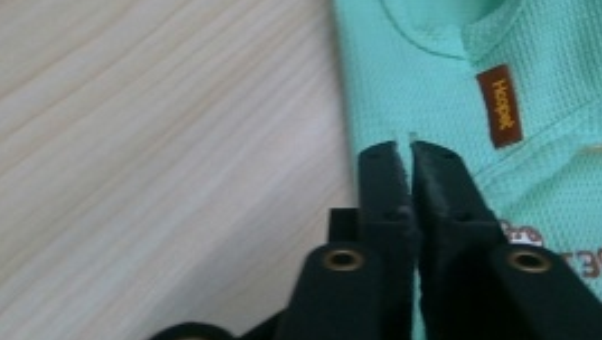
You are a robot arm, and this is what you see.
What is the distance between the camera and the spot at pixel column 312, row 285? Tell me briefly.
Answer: It's about 6.5 centimeters away.
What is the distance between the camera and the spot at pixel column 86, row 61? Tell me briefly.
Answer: It's about 18.3 centimeters away.
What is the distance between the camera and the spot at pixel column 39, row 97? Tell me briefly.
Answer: It's about 17.7 centimeters away.
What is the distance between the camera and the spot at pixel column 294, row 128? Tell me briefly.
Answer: It's about 17.4 centimeters away.
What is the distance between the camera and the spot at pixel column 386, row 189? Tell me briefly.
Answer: It's about 8.4 centimeters away.
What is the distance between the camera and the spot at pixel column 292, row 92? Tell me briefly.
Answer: It's about 18.0 centimeters away.
